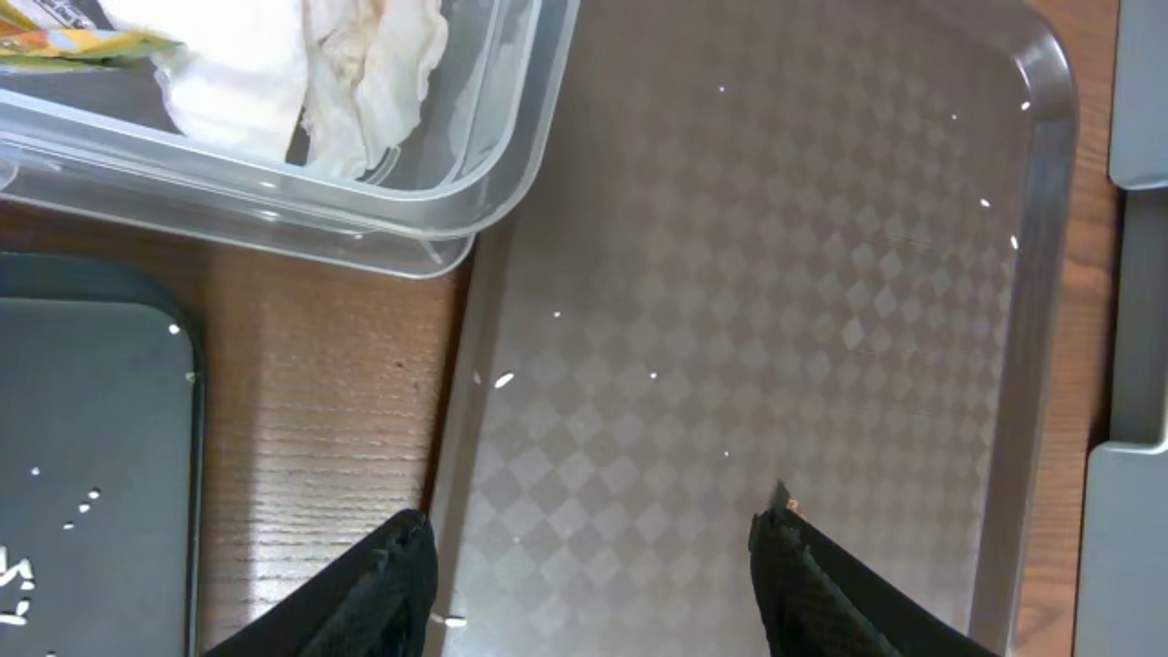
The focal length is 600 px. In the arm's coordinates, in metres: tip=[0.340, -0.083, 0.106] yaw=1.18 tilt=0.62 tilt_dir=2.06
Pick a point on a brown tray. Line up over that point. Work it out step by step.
Brown tray: at (763, 289)
Where the gripper would land: (446, 430)
Offset right in the image ≈ 0.130 m
Offset up in the image ≈ 0.052 m
Image right, in the arm's axes = (cos(yaw), sin(yaw)) = (cos(1.18), sin(1.18)) = (0.381, 0.925)
Image up, in the arm's axes = (-sin(yaw), cos(yaw)) = (-0.925, 0.381)
Move = offset right × image right + offset up × image up = 0.130 × (0.381, 0.925) + 0.052 × (-0.925, 0.381) = (0.001, 0.140) m
Goal = tip + move = (0.340, -0.083) + (0.001, 0.140) = (0.341, 0.057) m
Distance to move = √(0.001² + 0.140²) = 0.140 m
Lined up already (within 0.02 m)? 0.140 ≥ 0.02, so no
